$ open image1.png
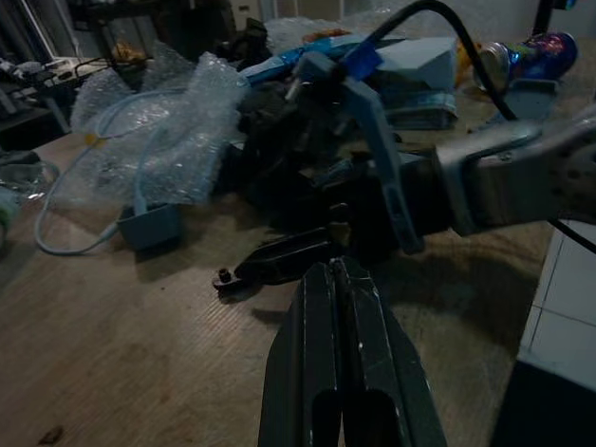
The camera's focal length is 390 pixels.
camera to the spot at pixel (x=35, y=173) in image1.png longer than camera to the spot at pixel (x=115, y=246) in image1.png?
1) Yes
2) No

1

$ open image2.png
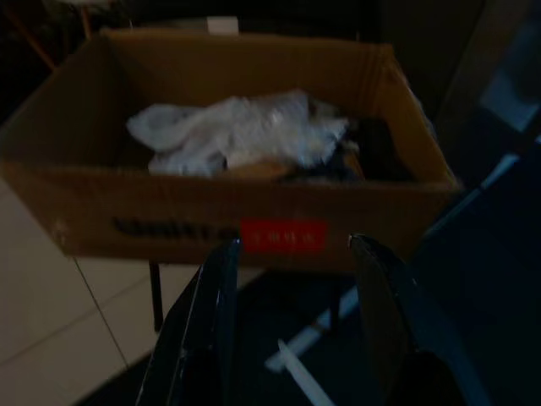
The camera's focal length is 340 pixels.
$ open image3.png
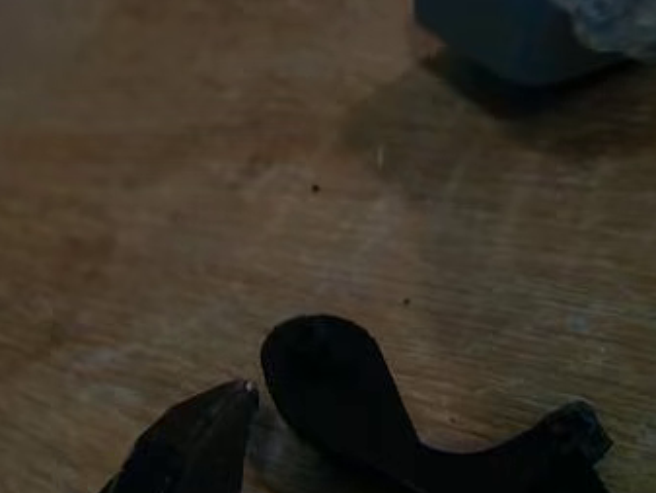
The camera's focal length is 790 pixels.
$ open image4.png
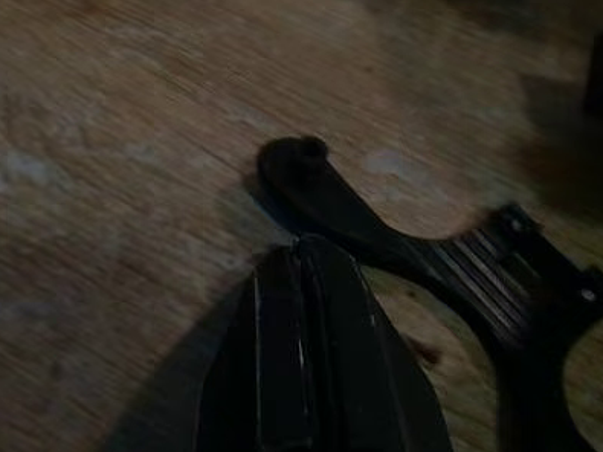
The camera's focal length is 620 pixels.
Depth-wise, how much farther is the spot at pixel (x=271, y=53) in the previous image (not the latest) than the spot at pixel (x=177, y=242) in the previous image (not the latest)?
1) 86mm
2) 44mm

2

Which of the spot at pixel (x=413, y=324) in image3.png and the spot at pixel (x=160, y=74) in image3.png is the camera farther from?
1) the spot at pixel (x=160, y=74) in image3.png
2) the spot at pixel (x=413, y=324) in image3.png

1

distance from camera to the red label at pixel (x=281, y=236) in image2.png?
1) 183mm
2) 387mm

2

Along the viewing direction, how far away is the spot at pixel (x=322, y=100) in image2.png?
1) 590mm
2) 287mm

1

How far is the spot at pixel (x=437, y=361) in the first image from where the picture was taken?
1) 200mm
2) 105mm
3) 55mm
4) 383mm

1

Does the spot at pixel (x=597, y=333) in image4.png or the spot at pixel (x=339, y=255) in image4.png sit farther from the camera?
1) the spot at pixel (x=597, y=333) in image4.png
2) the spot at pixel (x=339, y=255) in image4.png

1

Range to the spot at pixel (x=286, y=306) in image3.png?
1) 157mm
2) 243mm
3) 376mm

1

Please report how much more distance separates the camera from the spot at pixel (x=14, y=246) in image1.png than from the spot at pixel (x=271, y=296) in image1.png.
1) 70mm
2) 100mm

2

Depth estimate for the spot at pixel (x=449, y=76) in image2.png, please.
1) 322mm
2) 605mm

2

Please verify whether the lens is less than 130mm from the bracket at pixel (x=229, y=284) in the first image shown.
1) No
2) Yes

1

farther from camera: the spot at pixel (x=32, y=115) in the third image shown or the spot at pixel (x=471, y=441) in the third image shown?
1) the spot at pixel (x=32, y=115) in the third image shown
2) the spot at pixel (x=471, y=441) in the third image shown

1

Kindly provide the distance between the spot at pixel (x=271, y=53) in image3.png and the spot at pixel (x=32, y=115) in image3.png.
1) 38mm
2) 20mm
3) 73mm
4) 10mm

3

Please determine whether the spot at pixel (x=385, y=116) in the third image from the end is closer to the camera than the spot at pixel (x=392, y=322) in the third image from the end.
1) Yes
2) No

2

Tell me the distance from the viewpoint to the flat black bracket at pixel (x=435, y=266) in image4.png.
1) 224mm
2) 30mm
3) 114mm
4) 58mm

3

